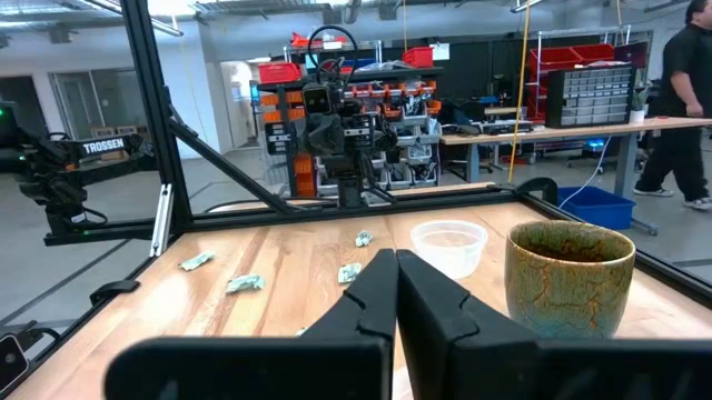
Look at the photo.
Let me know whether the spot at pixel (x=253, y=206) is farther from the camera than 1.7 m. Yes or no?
no
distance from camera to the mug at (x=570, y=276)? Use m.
Estimated at 0.28 m.
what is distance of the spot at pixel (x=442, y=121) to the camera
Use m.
Depth: 2.69 m.
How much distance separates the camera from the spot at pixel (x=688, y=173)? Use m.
Looks like 2.74 m.
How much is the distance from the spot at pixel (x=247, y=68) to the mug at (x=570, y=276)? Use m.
About 5.41 m apart.
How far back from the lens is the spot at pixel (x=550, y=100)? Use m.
The depth is 2.46 m.
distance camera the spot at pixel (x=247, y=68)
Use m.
It's roughly 5.04 m from the lens.
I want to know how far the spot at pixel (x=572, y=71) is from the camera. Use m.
It's roughly 2.30 m from the lens.
